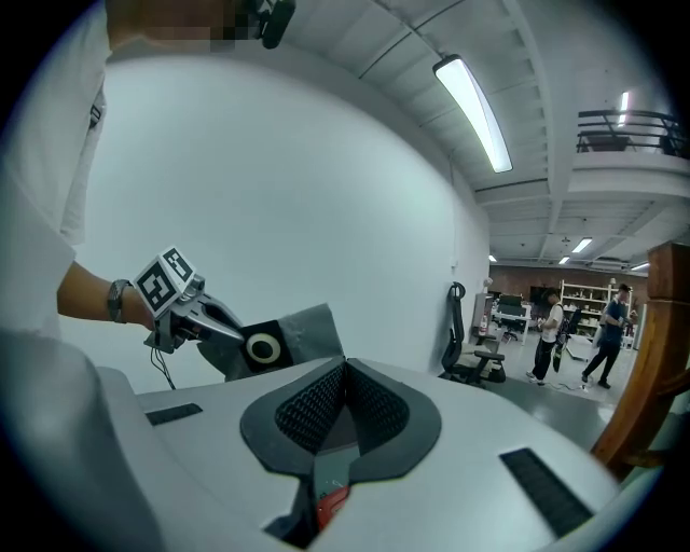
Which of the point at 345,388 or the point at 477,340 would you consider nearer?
the point at 345,388

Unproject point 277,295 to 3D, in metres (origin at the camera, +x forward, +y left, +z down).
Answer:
(0.603, 0.270, 0.072)

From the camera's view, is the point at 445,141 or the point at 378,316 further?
the point at 445,141

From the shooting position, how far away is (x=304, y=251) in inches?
25.61

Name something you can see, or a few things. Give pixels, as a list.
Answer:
- grey dust bag [283, 337]

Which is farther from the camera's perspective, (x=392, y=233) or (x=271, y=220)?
(x=392, y=233)

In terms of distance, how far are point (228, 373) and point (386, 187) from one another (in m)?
1.069

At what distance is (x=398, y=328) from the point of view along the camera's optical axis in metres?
1.028

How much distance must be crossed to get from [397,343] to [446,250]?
3.106 ft

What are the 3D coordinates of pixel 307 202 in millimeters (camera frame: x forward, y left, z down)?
(640, 166, -318)

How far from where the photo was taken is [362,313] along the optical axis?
84.5 centimetres

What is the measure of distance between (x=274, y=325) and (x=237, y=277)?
15.12 inches

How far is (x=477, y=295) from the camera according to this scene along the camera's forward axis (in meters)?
2.023

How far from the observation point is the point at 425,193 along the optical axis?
1114 millimetres

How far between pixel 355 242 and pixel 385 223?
0.811 ft

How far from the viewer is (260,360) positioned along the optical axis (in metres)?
0.247

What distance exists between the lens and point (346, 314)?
791 mm

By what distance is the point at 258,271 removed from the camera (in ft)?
1.827
